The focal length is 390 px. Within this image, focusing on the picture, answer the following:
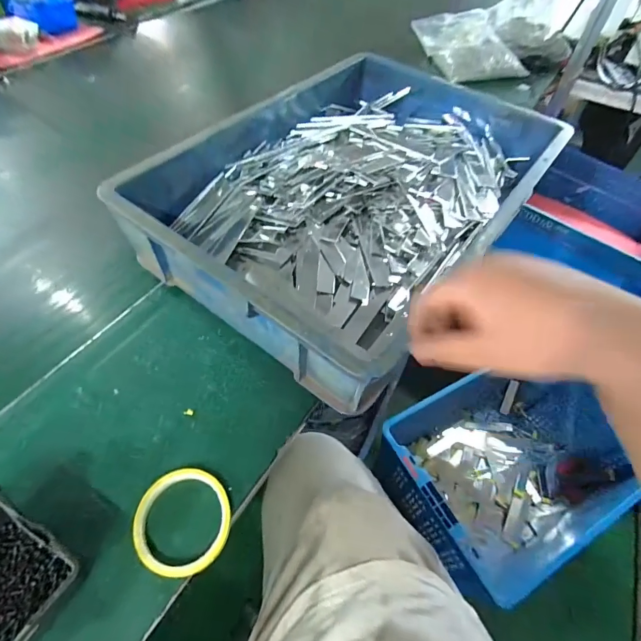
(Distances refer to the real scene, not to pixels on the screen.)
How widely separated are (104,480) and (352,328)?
33.2cm

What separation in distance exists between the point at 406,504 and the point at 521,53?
1277 millimetres

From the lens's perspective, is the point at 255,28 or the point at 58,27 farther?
the point at 255,28

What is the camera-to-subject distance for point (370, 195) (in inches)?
24.55

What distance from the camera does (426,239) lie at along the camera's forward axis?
57.8cm

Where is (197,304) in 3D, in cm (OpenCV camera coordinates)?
(-17.2, -2.3, 54.4)

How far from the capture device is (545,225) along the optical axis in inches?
40.14

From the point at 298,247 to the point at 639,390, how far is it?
0.440 m

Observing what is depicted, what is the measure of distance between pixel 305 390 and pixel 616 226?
4.145 ft

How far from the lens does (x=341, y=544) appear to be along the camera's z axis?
18.82 inches

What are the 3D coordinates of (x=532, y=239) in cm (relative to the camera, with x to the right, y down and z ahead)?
(57.2, -21.9, 104.8)

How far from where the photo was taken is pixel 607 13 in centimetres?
101.0

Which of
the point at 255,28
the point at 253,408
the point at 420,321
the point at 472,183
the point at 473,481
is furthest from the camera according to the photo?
the point at 255,28

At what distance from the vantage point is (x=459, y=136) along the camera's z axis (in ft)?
2.308

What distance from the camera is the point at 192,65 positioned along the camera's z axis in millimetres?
1143

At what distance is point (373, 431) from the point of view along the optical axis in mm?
1102

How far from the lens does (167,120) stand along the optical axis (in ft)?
3.476

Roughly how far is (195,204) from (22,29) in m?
0.925

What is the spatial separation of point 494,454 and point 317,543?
0.854 meters

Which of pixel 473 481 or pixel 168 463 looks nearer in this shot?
pixel 168 463

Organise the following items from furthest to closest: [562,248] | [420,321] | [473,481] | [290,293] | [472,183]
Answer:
[473,481] > [562,248] > [472,183] > [290,293] > [420,321]

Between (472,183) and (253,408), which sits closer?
(253,408)

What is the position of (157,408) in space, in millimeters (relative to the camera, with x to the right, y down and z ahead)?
(-191, 103, 455)
